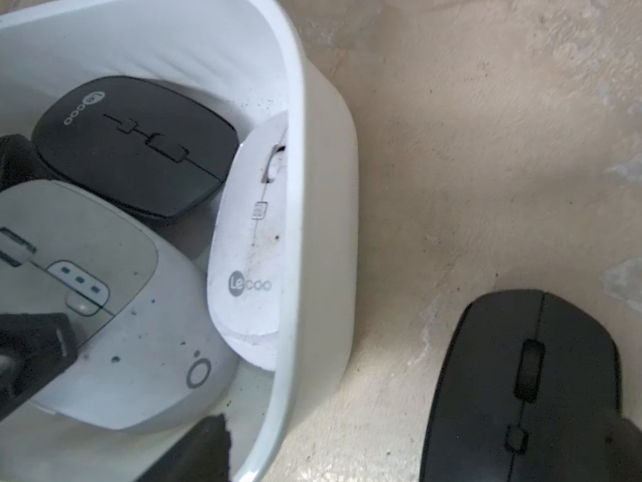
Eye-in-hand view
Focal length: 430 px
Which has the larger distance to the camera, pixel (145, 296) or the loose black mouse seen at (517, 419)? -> Pixel (145, 296).
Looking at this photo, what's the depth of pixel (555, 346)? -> 5.1 inches.
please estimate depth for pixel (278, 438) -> 5.0 inches.
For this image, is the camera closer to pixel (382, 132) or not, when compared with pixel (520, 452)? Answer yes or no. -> No.
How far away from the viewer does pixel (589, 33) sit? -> 5.6 inches.
